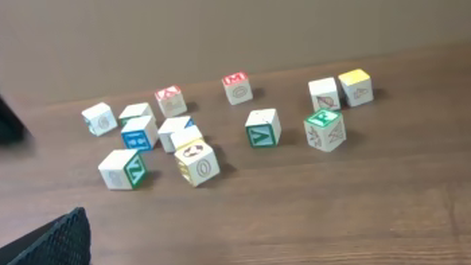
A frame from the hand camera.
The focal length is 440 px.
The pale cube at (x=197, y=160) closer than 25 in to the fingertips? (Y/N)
Y.
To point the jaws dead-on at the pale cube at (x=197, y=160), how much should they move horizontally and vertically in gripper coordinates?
The in-plane displacement from the gripper axis to the pale cube at (x=197, y=160) amounts to 101 mm to the left and 176 mm down.
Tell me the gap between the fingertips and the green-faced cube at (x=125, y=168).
That's about 389 mm.
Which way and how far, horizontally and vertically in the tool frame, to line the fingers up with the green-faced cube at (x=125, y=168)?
The gripper should go 177 mm to the left and 194 mm down.
